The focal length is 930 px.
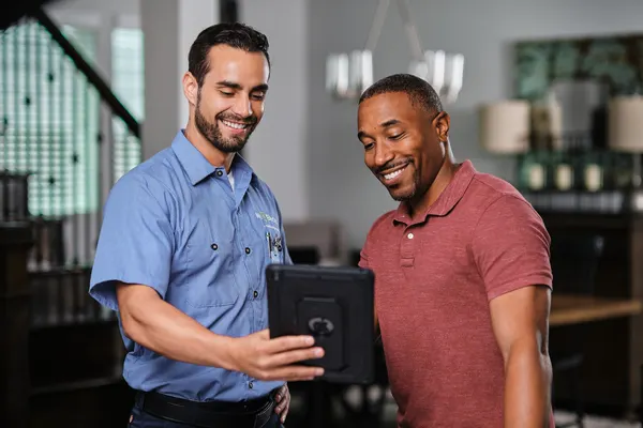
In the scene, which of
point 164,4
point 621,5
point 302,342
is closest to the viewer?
point 302,342

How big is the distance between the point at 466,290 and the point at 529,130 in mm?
5644

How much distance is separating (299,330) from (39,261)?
386cm

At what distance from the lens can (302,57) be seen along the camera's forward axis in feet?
27.4

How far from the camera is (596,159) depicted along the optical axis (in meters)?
7.18

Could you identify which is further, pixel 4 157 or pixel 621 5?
pixel 621 5

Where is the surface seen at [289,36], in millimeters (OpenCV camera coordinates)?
(-279, -1568, 8242)

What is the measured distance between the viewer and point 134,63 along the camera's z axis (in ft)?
28.8

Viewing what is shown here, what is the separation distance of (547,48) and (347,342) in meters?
6.22

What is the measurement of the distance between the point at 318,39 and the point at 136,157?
3153mm

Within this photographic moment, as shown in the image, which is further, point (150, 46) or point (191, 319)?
point (150, 46)

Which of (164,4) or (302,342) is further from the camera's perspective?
(164,4)

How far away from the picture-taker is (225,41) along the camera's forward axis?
2.00 m

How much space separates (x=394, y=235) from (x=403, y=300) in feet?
0.48

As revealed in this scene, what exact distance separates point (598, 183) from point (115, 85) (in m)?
4.43

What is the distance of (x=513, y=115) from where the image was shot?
271 inches

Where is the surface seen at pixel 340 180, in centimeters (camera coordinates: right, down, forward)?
(17, -30, 823)

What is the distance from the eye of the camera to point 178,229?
1964 millimetres

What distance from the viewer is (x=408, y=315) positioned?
5.88ft

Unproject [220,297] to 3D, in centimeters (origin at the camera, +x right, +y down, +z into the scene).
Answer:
(-22, 18, 200)

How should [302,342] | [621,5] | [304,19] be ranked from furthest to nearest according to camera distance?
[304,19] → [621,5] → [302,342]

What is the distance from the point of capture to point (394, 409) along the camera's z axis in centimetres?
605

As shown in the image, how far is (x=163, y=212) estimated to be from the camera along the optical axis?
193 centimetres
